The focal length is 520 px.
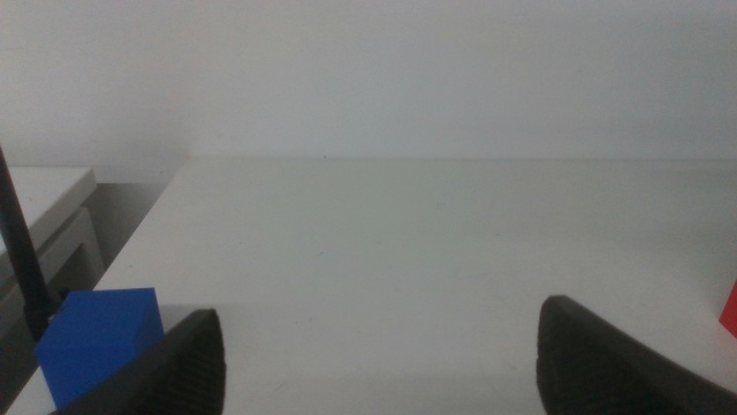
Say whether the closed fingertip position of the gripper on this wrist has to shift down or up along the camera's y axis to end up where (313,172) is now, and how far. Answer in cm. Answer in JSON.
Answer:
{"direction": "up", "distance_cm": 7.3}

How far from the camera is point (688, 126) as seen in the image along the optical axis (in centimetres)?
63.4

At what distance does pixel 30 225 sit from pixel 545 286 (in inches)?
18.60

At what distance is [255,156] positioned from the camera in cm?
64.6

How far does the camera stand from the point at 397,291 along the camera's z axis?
1.372ft

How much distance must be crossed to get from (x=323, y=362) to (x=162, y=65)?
1.342 ft

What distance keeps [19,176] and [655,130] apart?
0.748m

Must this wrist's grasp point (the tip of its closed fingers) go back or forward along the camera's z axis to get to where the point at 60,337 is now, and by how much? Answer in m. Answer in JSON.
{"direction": "forward", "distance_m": 0.176}

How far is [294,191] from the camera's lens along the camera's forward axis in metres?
0.573

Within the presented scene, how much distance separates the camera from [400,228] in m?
0.504

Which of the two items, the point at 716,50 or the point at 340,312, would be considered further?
the point at 716,50

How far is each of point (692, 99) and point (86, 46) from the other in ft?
2.285

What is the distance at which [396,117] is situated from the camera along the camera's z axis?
2.039ft

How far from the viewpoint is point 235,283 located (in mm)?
426

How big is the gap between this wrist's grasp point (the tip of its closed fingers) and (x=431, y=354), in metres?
0.251

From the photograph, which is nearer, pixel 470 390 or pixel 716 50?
pixel 470 390

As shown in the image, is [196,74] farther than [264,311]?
Yes

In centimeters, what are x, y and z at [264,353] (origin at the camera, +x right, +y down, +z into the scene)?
(-7.1, 10.0, 35.8)

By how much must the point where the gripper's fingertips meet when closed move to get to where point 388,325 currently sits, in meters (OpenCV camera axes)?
(0.011, 0.055, 0.264)

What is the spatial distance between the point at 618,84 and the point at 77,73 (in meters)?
0.620

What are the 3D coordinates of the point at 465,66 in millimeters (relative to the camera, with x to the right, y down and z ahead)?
(111, -161, 594)

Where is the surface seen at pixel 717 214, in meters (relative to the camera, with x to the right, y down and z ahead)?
(0.353, 0.007, 0.529)

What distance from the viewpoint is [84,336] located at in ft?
0.972

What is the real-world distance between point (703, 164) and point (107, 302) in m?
0.661

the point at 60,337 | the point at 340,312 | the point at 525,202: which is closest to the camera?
the point at 60,337

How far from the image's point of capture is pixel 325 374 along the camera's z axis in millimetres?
342

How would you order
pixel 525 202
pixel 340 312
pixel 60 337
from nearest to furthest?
pixel 60 337, pixel 340 312, pixel 525 202
